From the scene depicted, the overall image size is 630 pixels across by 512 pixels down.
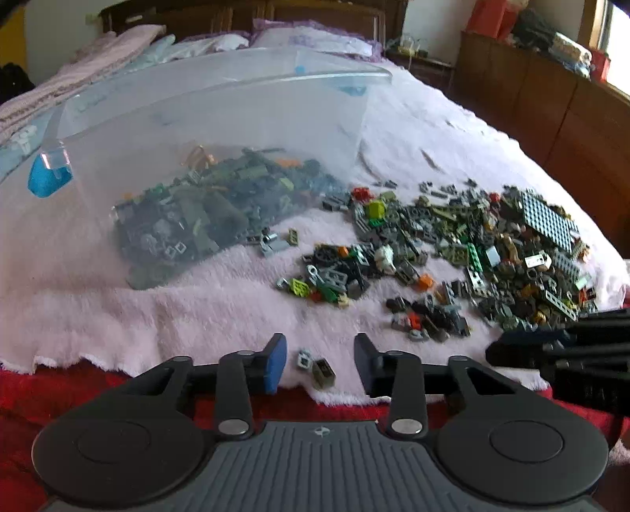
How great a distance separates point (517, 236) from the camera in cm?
27.4

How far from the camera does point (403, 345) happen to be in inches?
7.99

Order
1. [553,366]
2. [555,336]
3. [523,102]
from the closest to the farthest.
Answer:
[553,366]
[555,336]
[523,102]

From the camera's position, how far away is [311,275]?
0.229 m

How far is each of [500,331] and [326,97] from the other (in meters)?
0.238

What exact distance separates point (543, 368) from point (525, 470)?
11.7 centimetres

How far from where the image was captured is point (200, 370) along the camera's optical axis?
3.44 inches

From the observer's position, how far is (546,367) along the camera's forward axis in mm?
118

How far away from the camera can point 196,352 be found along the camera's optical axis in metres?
0.178

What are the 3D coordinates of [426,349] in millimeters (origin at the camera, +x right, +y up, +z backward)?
(76, -57, -201)

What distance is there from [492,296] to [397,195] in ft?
0.512

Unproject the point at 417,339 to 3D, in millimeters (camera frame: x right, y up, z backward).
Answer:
(70, -50, -204)

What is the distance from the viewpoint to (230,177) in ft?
0.652

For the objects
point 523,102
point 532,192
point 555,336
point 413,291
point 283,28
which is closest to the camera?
point 555,336

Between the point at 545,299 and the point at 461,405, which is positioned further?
the point at 545,299

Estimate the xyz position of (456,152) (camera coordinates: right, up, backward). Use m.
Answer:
(0.240, 0.213, -0.460)

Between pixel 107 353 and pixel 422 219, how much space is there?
309 millimetres

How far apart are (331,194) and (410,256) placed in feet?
0.358

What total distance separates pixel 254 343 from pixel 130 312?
0.103 m

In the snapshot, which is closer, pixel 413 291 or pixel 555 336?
pixel 555 336

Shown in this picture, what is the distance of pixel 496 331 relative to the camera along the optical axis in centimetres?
21.5

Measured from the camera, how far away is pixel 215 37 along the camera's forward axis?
3.927ft

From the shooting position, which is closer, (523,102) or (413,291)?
(413,291)
